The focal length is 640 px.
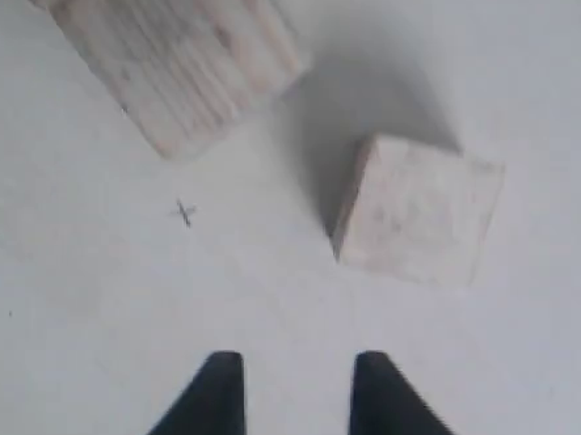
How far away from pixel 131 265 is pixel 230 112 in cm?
8.2

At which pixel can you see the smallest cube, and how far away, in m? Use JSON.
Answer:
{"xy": [419, 208], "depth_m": 0.181}

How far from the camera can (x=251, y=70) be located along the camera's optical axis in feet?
0.55

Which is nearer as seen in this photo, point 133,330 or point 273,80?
point 273,80

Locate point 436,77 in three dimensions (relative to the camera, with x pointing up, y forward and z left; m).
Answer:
(0.047, 0.216, -0.049)

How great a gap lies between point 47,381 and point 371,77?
0.512 feet

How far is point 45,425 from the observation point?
0.771 ft

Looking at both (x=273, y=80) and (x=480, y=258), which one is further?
(x=480, y=258)

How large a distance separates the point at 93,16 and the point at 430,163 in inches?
3.83

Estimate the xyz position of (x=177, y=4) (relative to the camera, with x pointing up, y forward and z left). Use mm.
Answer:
(55, 167, 29)

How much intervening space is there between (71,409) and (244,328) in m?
0.07

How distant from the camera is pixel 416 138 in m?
0.22

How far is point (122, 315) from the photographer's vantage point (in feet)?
0.75

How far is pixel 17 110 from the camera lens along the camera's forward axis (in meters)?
0.22

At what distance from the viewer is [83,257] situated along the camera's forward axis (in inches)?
8.92

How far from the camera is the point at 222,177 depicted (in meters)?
0.22

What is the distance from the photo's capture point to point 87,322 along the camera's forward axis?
230 mm
